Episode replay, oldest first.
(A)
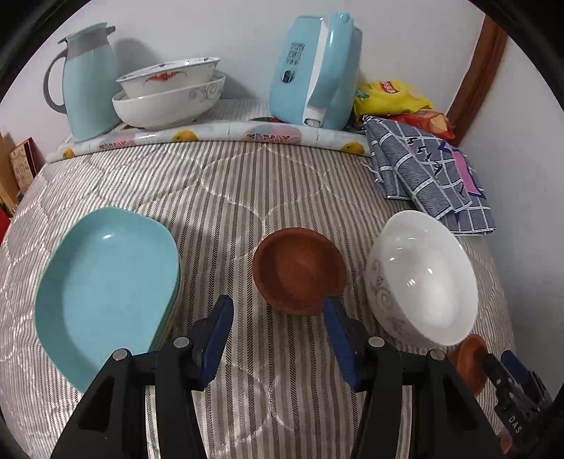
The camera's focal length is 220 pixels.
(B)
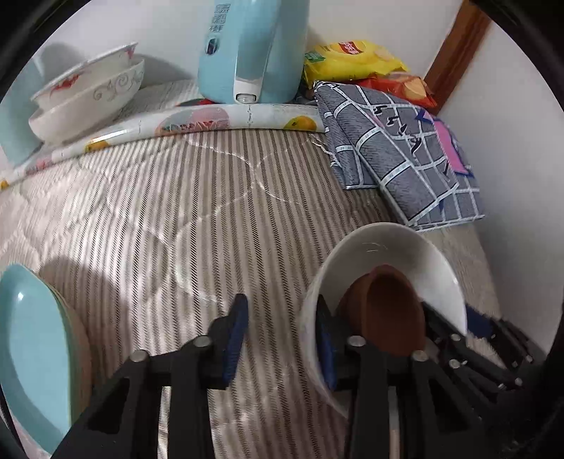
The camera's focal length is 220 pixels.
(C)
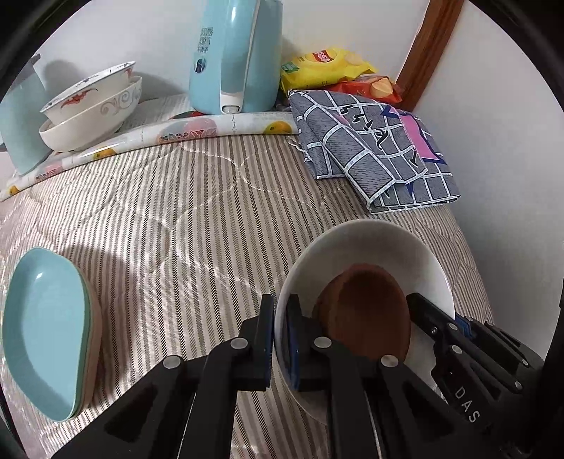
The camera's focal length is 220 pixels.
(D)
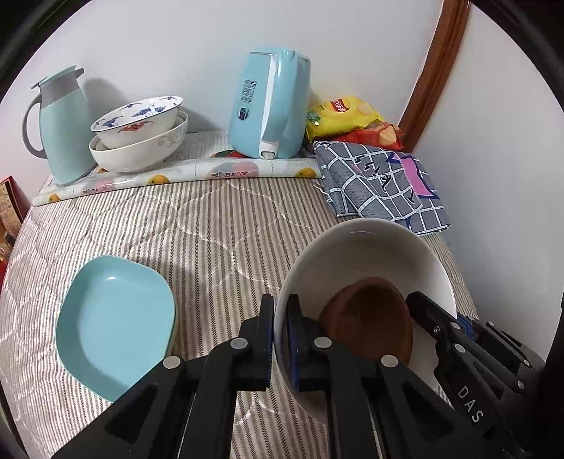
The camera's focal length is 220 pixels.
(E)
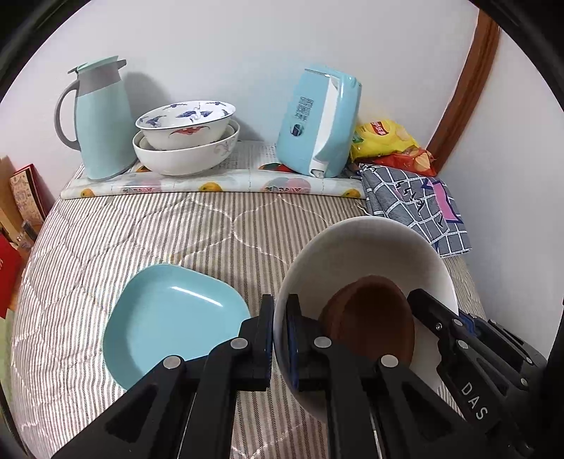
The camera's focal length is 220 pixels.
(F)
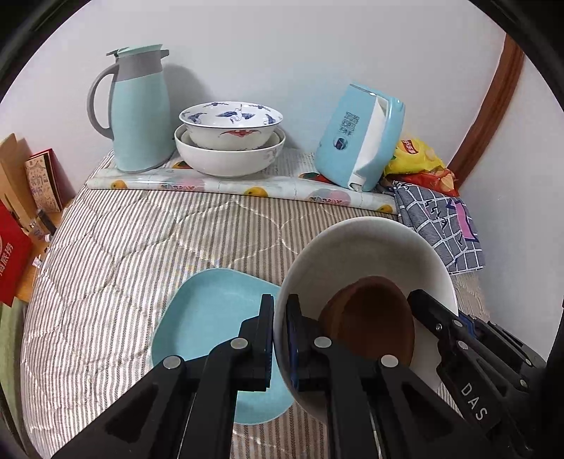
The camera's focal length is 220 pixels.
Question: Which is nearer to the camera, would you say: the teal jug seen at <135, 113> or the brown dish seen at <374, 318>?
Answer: The nearer to the camera, of the teal jug seen at <135, 113> and the brown dish seen at <374, 318>, is the brown dish.

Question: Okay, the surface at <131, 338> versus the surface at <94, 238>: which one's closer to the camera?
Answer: For the surface at <131, 338> versus the surface at <94, 238>, closer to the camera is the surface at <131, 338>.

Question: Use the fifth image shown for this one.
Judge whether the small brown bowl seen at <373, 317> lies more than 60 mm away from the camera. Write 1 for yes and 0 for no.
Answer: 1

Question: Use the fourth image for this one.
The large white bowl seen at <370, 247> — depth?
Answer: The large white bowl seen at <370, 247> has a depth from the camera of 133 mm.

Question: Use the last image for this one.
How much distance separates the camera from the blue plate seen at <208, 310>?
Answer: The blue plate seen at <208, 310> lies at roughly 215 mm from the camera.

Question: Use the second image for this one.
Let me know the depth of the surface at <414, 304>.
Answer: The distance from the camera to the surface at <414, 304> is 119 mm.

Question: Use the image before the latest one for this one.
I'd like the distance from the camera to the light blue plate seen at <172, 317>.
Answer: The estimated depth of the light blue plate seen at <172, 317> from the camera is 203 mm.

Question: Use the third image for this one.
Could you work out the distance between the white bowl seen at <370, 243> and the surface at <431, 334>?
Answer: The distance of the white bowl seen at <370, 243> from the surface at <431, 334> is about 73 mm.

